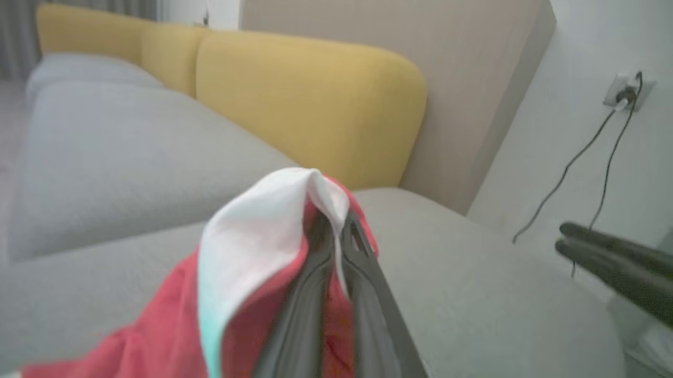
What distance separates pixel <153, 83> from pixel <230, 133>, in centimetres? Roughly 101.2 centimetres.
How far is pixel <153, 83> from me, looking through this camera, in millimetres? Roughly 1385 millimetres.
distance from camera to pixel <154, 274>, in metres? Roughly 0.251 metres.
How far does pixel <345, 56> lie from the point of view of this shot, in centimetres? Roughly 65.6 centimetres.
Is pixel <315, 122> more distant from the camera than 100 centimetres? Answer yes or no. No.
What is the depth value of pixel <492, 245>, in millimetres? Roughly 471 millimetres.
